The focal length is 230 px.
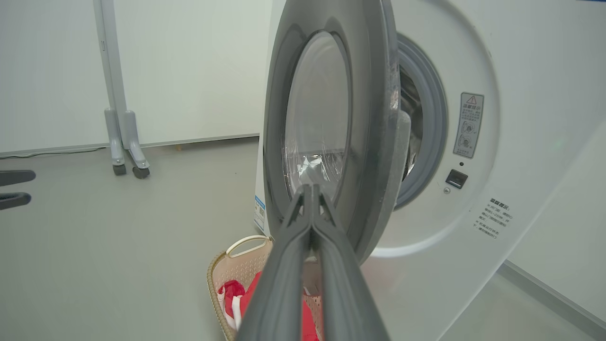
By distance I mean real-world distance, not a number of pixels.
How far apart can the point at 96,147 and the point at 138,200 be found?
0.413m

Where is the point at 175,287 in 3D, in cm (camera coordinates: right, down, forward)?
(-32.4, 25.6, 59.3)

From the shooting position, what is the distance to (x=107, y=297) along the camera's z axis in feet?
1.738

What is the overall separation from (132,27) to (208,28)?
0.960 ft

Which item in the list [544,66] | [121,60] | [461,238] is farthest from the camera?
[121,60]

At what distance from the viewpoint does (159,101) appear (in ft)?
3.430

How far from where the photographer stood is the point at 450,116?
306mm

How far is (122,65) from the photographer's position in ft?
3.052

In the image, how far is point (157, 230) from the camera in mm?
764

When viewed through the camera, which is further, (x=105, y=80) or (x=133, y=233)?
(x=105, y=80)

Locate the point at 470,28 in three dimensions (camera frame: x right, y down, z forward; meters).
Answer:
(0.192, -0.181, 0.253)

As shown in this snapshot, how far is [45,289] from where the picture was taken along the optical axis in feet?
1.681

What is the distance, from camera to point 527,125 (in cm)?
24.4

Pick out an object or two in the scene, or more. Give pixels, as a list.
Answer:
- grey gasket [431,132]

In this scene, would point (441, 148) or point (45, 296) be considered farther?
point (45, 296)

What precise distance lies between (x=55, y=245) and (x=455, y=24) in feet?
3.329

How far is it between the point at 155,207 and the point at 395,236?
33.48 inches

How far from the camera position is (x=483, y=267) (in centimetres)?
30.4
